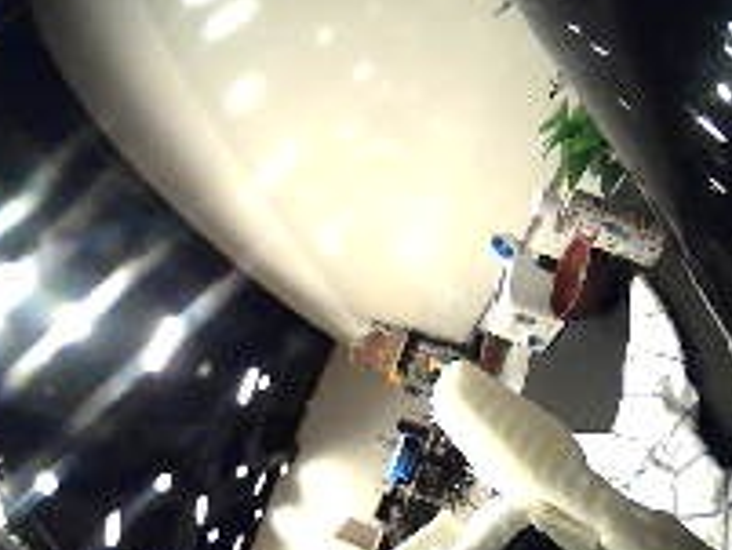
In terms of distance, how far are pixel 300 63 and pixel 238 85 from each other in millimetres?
342

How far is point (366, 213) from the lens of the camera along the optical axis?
1.273 meters

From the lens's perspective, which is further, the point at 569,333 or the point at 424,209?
the point at 424,209

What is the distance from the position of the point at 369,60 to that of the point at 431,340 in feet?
7.196

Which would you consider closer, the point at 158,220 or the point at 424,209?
the point at 424,209

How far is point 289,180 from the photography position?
51.80 inches

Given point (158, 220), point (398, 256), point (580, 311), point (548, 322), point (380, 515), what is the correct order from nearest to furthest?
point (580, 311) → point (548, 322) → point (398, 256) → point (158, 220) → point (380, 515)

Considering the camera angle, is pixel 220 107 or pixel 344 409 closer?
pixel 220 107

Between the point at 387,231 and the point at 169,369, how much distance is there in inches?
135.41

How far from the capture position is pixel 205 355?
3545 mm

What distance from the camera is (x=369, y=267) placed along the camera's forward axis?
5.593ft

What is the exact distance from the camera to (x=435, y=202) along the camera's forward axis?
1.037 metres

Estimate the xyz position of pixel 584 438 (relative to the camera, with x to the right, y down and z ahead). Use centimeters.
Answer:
(33.4, 26.4, 30.5)

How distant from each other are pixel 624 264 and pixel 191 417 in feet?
15.081

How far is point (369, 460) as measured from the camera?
4697mm

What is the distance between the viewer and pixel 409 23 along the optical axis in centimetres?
52.6

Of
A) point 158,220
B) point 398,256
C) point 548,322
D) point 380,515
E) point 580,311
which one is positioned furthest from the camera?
point 380,515

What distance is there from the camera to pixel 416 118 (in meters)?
0.767

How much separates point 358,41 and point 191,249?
11.828 ft

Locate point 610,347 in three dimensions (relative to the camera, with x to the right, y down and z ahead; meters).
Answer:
(0.417, 0.129, 0.353)

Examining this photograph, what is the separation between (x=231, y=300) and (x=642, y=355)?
4.412m

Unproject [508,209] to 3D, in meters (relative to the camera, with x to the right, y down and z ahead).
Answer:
(0.507, -0.241, 0.897)

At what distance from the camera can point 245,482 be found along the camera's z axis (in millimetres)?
4098
